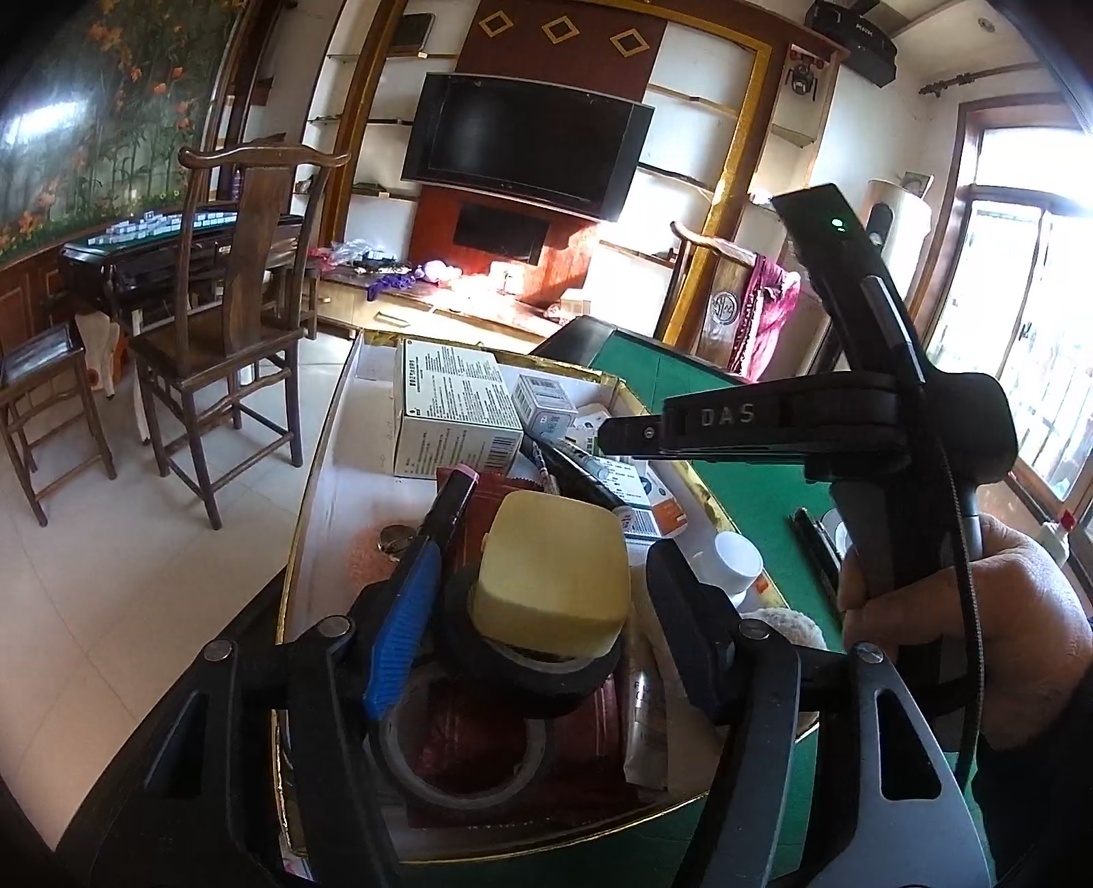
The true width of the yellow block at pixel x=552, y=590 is 1.6 in.
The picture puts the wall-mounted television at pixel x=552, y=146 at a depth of 68.1 in.
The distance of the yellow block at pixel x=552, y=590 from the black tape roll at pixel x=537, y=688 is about 1.2 in.
